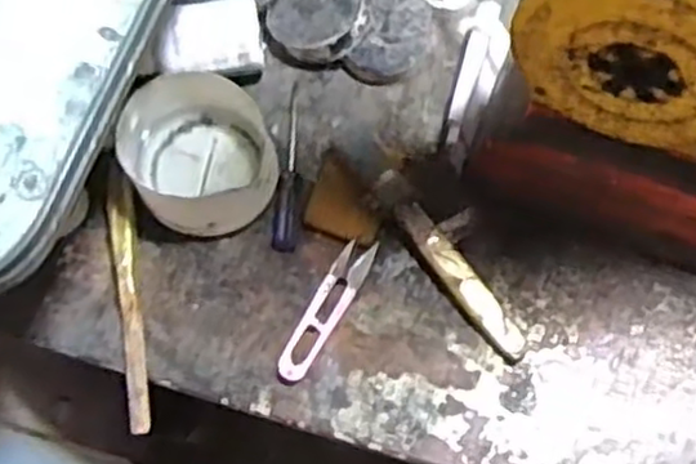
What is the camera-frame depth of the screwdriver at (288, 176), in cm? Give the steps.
Edges: (298, 81), (281, 252)
Actual span parallel to the image plane ~ 11.6 cm
Span in the image = sqrt((298 - 281)**2 + (252 - 81)**2) = 172 px
Focal length ~ 840 px
Depth = focal length * actual span / span in the image = 840 * 11.6 / 172 = 56.7 cm
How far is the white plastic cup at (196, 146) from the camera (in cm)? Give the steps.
Edges: (114, 155), (277, 155)
Actual span parallel to the image plane ~ 10.5 cm
Span in the image = 277 - 114 = 163 px
Depth = focal length * actual span / span in the image = 840 * 10.5 / 163 = 54.1 cm
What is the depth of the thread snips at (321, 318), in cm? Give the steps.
Edges: (374, 241), (290, 384)
Actual span parallel to the image plane ~ 10.6 cm
Span in the image = sqrt((374 - 290)**2 + (384 - 241)**2) = 166 px
Depth = focal length * actual span / span in the image = 840 * 10.6 / 166 = 53.6 cm
